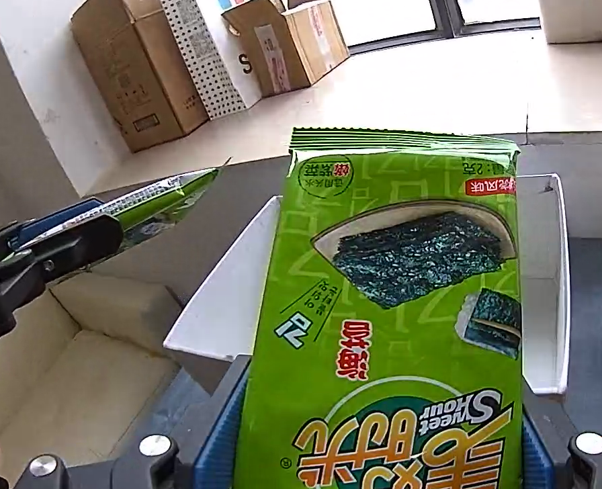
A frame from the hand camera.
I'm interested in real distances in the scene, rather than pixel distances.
direct distance point 144,178–point 141,29	31.4 cm
direct distance point 238,371–point 74,342	129.9 cm
direct distance point 228,421–point 326,430	2.3 cm
lens-to-point 228,421 distance	9.0 cm
